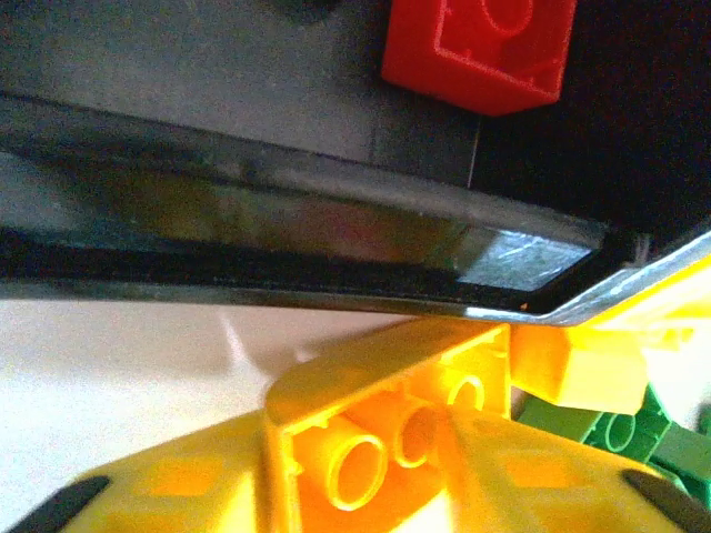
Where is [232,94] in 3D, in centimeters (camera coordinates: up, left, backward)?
(3.3, 2.4, -8.3)

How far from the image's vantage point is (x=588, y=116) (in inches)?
3.31

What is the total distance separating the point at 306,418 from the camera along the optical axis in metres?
0.07

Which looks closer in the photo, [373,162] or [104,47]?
[104,47]

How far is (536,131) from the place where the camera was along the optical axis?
9.5 cm

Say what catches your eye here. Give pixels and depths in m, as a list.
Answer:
- yellow brick (383, 428): 0.084 m
- black bin (278, 211): 0.052 m

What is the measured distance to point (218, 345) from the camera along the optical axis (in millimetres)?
90

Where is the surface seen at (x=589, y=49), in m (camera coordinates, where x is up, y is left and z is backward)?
(0.043, -0.046, -0.085)

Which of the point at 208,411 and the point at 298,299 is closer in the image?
the point at 298,299

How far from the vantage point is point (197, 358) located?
3.49 inches

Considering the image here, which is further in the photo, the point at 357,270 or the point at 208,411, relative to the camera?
the point at 208,411

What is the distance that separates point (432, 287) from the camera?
2.82 inches

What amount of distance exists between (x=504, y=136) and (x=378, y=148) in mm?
31

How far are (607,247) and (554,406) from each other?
6.9 centimetres

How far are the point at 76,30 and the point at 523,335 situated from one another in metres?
0.11

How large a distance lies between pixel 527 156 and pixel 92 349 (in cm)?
9.7

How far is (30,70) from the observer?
0.07 metres

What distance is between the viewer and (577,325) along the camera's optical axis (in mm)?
97
